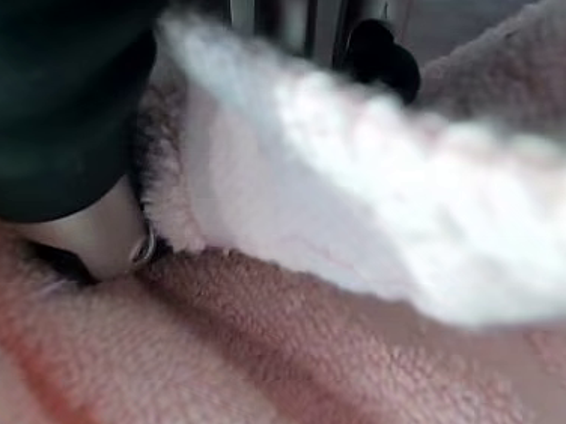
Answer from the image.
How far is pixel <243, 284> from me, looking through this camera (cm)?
9.1
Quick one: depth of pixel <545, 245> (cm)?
9.1
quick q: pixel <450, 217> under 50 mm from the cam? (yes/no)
no
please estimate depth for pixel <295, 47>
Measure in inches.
4.3
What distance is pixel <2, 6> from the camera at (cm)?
5.8
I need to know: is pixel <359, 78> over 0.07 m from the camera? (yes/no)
yes
